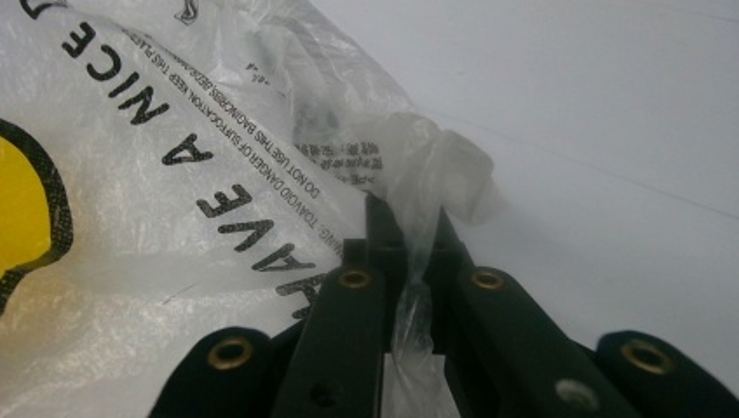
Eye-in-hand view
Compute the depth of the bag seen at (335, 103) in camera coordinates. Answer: 135mm.
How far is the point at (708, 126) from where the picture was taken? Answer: 134mm.
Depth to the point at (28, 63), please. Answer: 145mm.
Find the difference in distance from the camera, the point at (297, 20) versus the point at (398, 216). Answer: 67mm.
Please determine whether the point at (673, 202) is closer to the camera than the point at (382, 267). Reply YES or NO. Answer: NO.
